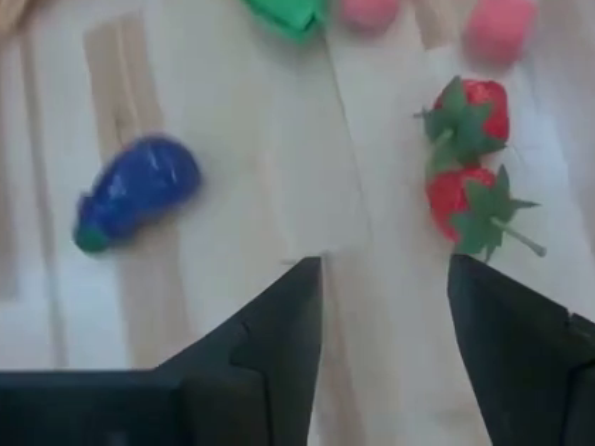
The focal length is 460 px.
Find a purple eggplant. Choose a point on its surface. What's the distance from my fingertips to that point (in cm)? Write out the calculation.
Where the fingertips would meet: pixel (388, 272), depth: about 10.9 cm
Purple eggplant: pixel (138, 190), depth: about 20.9 cm
Ahead = object depth - fingertip depth = 20.9 - 10.9 = 10.0 cm
Right of the fingertips: about -10.4 cm
Down from the fingertips: about -2.0 cm
Straight-line distance = sqrt(ahead^2 + right^2 + down^2) = sqrt(10.0^2 + (-10.4)^2 + (-2.0)^2) = 14.6 cm
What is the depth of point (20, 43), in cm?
26.5
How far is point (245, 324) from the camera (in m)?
0.071
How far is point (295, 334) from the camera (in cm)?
7.3
